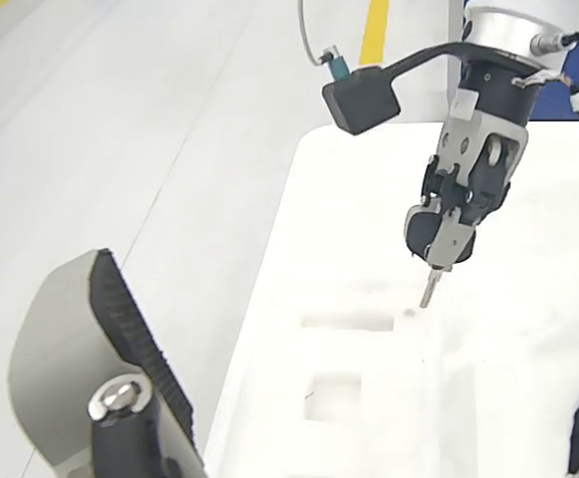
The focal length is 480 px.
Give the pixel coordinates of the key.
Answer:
[429, 288]

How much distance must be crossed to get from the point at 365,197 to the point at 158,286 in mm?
947

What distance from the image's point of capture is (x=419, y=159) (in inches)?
26.62

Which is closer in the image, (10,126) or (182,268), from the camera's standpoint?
(182,268)

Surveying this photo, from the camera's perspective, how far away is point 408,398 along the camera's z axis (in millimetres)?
414

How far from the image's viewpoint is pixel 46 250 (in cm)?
166.8

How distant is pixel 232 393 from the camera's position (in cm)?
45.6

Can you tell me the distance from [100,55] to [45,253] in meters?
1.32

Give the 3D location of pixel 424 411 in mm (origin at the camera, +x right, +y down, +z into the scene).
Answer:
(116, 150, 397)

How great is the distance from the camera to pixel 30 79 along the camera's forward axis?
2545 mm

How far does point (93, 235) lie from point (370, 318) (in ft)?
4.49

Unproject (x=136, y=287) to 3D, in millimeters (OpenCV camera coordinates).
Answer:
(-427, 140, 1462)

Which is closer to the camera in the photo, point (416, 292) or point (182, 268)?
point (416, 292)

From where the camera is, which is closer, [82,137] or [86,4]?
[82,137]

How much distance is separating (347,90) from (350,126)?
0.066 feet

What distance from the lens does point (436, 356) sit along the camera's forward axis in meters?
0.43

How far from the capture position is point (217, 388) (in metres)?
1.18

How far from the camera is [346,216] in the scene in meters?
0.63
